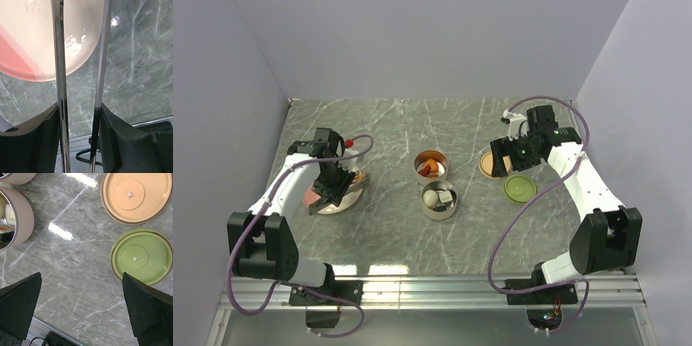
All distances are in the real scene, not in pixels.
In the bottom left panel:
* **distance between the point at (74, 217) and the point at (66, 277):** 134mm
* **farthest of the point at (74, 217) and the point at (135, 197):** The point at (74, 217)
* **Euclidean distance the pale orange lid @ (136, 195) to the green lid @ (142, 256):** 108mm
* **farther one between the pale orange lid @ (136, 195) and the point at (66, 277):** The point at (66, 277)
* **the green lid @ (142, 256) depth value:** 263mm
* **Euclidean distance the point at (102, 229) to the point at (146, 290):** 195mm
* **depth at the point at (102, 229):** 273mm
